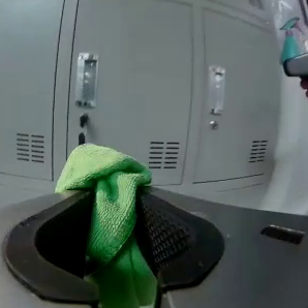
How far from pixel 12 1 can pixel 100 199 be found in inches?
17.48

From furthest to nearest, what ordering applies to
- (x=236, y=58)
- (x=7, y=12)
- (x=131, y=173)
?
(x=236, y=58), (x=7, y=12), (x=131, y=173)

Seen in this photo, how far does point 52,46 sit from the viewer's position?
213 mm

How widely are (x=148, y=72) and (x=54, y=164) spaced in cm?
28.0

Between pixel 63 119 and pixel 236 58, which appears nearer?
pixel 63 119

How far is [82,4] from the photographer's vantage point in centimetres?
20.0

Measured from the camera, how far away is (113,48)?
25.3 cm

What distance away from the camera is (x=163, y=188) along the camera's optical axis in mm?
380

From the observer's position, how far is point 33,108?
24.2 cm

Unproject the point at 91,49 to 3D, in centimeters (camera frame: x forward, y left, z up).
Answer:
(24.1, 11.4, 20.3)

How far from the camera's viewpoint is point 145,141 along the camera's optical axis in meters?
0.335

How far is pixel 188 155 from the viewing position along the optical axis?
37.6 cm

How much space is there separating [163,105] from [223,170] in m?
0.236

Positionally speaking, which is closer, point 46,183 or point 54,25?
point 54,25

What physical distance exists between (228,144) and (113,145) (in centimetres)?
28.2

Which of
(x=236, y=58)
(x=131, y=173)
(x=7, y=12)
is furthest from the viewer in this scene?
(x=236, y=58)

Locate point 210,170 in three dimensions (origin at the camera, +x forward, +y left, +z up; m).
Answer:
(0.410, -0.140, -0.045)

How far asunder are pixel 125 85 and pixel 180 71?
124 millimetres

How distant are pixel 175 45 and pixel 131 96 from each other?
0.148m

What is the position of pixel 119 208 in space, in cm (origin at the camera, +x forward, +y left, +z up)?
(10.1, 2.1, -3.6)

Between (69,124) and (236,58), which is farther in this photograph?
(236,58)

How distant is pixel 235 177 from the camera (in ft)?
1.464

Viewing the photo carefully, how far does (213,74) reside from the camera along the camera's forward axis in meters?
0.336
